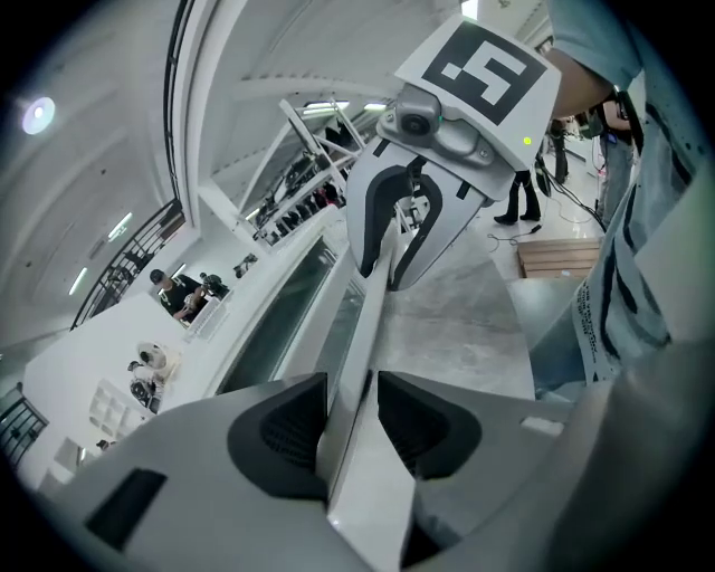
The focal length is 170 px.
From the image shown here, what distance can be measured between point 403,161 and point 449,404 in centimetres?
14.4

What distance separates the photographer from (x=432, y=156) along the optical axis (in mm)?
93

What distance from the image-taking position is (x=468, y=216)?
0.323ft

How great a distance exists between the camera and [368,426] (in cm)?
24.5

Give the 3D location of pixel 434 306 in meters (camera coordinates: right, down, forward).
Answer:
(0.170, 0.041, 0.345)

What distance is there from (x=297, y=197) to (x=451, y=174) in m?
1.561

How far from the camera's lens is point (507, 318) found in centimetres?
23.1

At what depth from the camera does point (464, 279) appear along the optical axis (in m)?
0.338

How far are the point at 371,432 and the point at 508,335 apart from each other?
0.922 ft

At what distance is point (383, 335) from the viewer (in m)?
0.378

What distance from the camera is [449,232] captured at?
107 millimetres

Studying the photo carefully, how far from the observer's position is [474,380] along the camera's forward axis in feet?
0.684

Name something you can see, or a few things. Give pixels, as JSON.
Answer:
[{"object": "handle", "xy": [368, 325]}]

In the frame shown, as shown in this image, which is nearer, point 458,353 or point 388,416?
point 388,416

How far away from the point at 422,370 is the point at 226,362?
28.9 cm

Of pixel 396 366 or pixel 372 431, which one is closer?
pixel 372 431

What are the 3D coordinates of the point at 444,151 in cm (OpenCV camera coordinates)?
(5.8, -9.0, 8.6)
